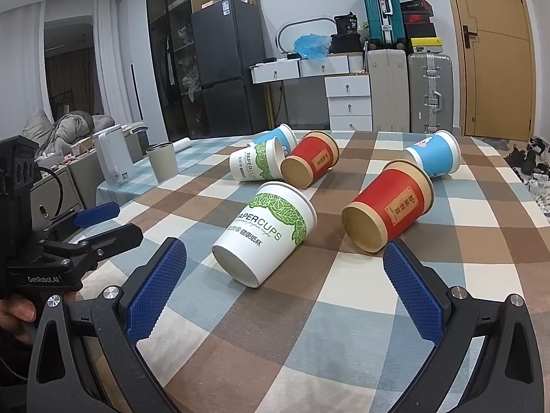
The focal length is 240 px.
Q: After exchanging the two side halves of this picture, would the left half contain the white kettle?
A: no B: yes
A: A
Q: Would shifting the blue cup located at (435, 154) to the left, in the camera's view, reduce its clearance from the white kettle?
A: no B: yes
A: B
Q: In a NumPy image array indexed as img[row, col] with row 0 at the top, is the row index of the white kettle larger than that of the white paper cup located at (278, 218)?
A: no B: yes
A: A
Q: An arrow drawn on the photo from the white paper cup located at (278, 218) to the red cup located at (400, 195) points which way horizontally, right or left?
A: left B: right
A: B
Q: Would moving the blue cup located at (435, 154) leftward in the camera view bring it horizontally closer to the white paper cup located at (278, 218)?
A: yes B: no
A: A
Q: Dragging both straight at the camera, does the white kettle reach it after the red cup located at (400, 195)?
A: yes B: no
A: A
